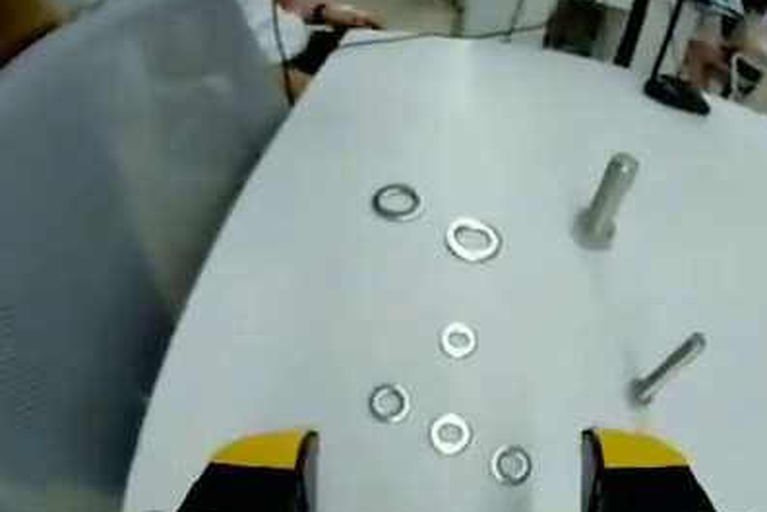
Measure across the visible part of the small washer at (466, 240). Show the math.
True size ≈ 3.4 cm
Edge pixels: (446, 240), (498, 240)
Apparent size = 498 - 446 = 52 px
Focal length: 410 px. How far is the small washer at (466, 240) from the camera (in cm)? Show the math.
Distance = focal length × true size / apparent size = 410 × 3.4 / 52 = 26.8 cm
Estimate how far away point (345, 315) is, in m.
0.215
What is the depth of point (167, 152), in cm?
24.3
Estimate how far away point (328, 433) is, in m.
0.171
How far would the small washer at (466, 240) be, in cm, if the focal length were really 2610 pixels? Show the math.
Distance = focal length × true size / apparent size = 2610 × 3.4 / 52 = 170.7 cm
